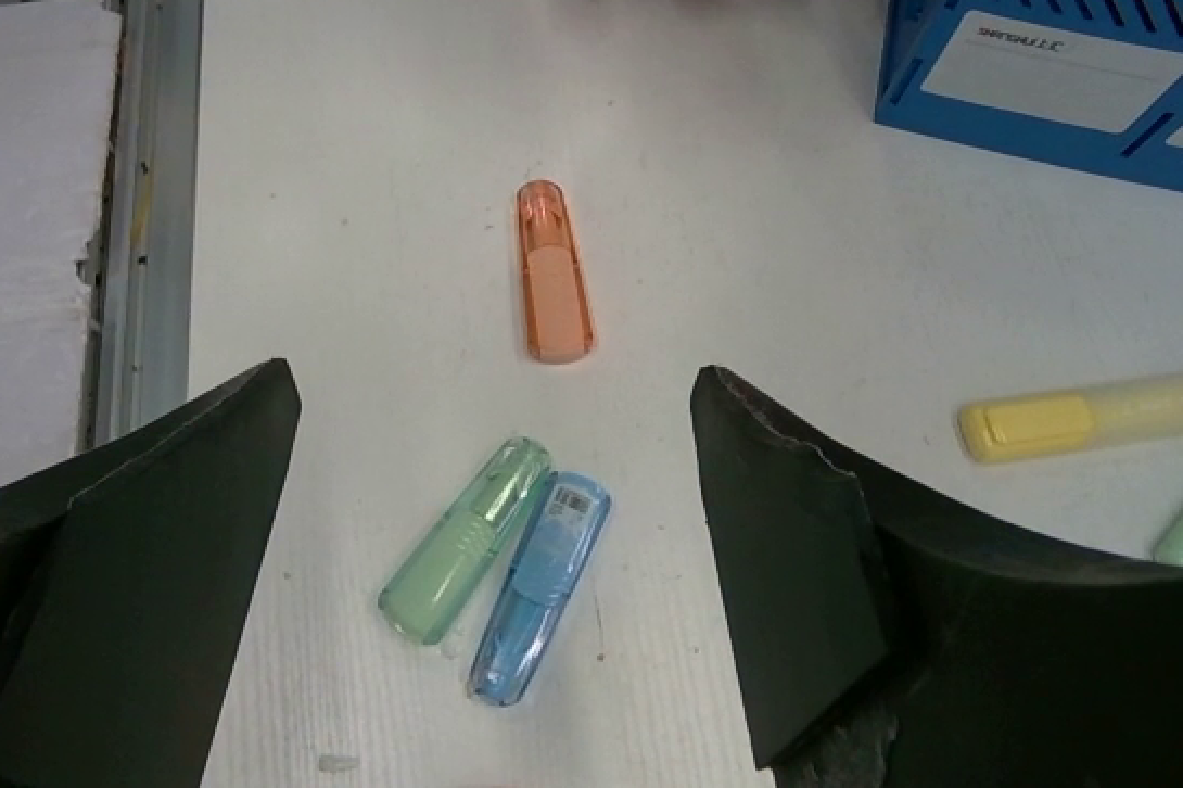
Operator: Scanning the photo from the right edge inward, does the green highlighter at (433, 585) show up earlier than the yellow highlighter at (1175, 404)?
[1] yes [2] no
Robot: 2
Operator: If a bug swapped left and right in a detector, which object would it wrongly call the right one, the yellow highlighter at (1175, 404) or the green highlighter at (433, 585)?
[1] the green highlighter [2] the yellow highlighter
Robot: 1
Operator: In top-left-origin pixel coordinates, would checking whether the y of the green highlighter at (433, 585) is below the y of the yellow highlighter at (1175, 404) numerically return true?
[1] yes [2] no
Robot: 2
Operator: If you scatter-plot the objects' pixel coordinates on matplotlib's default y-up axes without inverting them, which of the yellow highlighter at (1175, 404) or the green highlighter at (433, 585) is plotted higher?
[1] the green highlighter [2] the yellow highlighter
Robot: 1
